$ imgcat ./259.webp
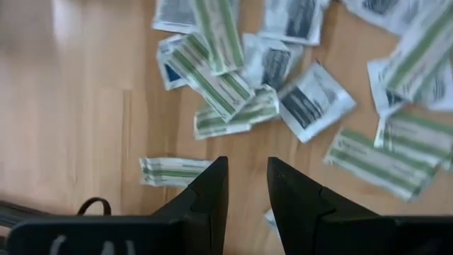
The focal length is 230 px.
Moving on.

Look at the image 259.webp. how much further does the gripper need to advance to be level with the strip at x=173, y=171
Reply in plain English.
The strip at x=173, y=171 lies ahead of the gripper tips, along the gripper axis, by 11.8 centimetres.

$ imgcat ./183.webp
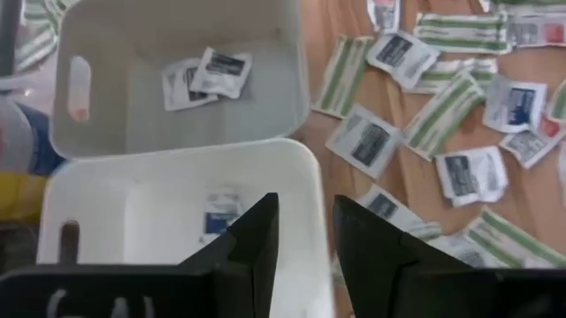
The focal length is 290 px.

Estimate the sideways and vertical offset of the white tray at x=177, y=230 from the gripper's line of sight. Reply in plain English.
Aiming the tool tip at the white tray at x=177, y=230 without moving forward requires 11.0 centimetres to the left and 9.5 centimetres down.

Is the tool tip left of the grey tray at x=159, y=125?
No

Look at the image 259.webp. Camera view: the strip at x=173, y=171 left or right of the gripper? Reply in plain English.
To grasp the strip at x=173, y=171, the jaws have to slide left.

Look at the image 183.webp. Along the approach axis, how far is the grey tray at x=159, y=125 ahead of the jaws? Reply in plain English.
Measured along the approach axis, the fingertips are short of the grey tray at x=159, y=125 by 18.6 centimetres.

